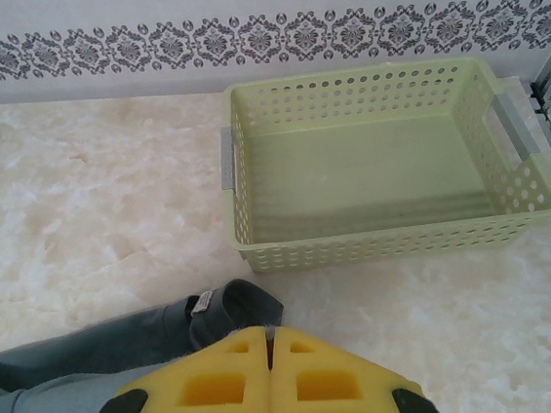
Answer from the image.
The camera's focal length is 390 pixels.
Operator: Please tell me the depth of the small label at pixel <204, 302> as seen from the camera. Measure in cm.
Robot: About 35.2 centimetres from the camera.
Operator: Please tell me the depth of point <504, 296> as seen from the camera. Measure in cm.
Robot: It's roughly 37.2 centimetres from the lens.
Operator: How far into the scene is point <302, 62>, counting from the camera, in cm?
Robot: Estimated at 52.6 centimetres.
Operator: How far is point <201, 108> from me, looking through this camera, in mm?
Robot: That's 537 millimetres.
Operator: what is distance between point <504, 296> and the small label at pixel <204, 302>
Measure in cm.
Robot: Roughly 28.6 centimetres in a straight line.
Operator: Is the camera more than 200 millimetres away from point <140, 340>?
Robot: Yes
